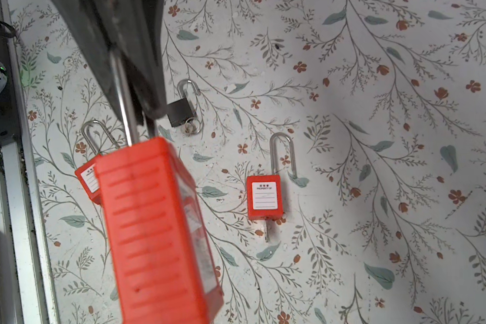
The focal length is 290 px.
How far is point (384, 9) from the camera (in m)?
0.407
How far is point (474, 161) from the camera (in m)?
0.341
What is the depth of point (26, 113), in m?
0.416
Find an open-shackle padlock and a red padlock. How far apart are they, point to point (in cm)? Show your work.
Open-shackle padlock: pixel (180, 109), depth: about 38.1 cm
Red padlock: pixel (84, 172), depth: about 36.0 cm
Gap across the image: about 14.0 cm
Depth gap = 38.1 - 36.0 = 2.1 cm
Straight-line distance = sqrt(gap across the image^2 + depth gap^2) = sqrt(14.0^2 + 2.1^2) = 14.2 cm
